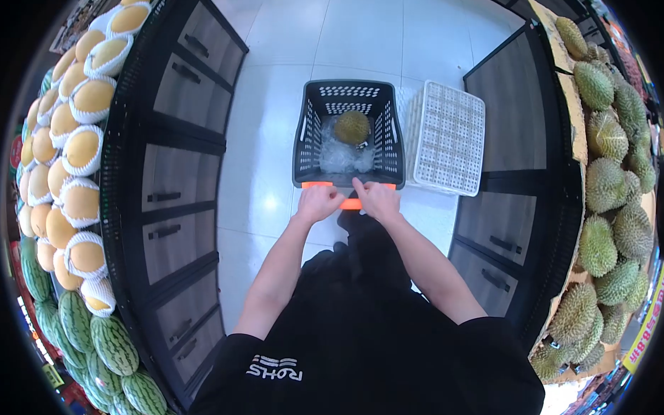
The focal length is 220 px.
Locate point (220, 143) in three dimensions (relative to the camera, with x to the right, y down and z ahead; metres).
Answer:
(-0.705, -0.407, 1.215)

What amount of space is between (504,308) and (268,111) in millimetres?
1688

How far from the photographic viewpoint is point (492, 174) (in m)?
0.926

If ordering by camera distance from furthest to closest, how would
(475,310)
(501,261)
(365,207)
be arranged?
(501,261) → (365,207) → (475,310)

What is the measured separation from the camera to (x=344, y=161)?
119.3 centimetres

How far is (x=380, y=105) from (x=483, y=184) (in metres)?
0.690

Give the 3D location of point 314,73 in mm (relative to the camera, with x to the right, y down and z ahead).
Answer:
(-119, -859, 1217)

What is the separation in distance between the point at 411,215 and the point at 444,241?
0.300 m

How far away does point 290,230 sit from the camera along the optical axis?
17.05 inches

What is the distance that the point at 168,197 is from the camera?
2.815 ft

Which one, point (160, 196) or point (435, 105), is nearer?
point (160, 196)

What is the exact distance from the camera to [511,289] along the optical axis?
637 mm

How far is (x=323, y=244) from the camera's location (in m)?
1.268

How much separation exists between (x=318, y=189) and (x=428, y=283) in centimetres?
30.2

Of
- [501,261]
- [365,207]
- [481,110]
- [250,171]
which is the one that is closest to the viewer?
[365,207]

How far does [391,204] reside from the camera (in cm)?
46.8

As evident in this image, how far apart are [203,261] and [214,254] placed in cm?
15.7

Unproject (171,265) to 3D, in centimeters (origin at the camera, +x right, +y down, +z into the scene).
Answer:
(-82.8, 29.4, 87.1)

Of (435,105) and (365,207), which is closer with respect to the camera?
(365,207)

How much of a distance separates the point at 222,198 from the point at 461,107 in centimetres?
156.1

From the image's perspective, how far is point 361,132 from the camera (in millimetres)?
1036

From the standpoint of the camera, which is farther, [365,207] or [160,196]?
[160,196]

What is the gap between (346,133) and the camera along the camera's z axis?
102.9 centimetres
